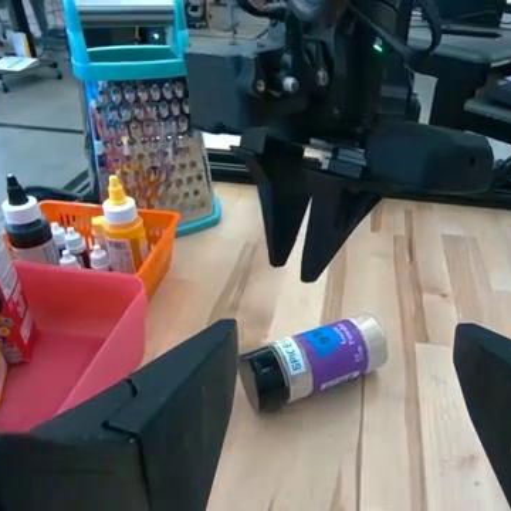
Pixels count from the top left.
Prompt: If this photo were cut into a left photo and a right photo, which one, left or right, would the bottle near x=124, y=226 mostly fit into?
Response: left

Prompt: If the gripper pulled the bottle near x=124, y=226 sideways toward itself, which way would the bottle near x=124, y=226 slide, left or right, from the camera's view?
Response: right

Prompt: Swinging the camera right or left: which one points it more away from the pink bin near x=85, y=304?
Response: right

